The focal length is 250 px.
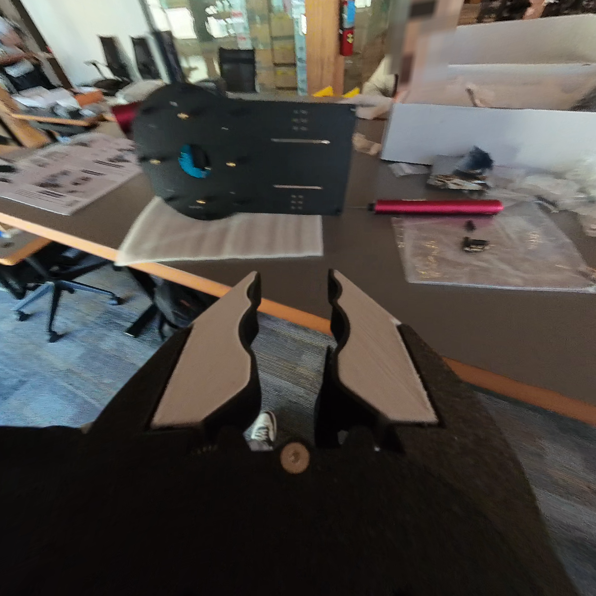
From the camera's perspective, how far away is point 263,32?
3541 mm

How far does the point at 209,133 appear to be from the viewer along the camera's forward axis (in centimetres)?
31.0

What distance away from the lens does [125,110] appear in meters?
0.64

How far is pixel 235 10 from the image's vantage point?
3502mm

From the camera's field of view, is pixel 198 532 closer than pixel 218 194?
Yes

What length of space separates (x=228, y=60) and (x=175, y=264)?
2968 mm

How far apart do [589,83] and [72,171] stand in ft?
3.32

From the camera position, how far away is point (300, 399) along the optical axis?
4.122 feet

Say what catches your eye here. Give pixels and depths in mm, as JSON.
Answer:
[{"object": "black plate", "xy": [245, 161], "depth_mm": 329}, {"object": "foam sheet", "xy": [225, 238], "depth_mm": 345}]

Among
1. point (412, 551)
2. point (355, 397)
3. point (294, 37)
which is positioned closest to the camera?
point (412, 551)

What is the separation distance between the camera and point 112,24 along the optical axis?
4.12m

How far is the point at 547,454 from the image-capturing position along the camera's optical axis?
3.412 feet

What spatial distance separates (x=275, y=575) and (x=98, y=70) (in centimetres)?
723.8

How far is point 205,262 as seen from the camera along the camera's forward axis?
1.068ft

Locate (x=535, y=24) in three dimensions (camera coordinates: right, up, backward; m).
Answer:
(0.597, 0.687, -0.629)

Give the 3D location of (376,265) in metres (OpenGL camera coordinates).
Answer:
(0.093, 0.039, -0.298)

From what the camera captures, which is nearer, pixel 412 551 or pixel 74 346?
pixel 412 551

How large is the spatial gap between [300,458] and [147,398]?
44 mm
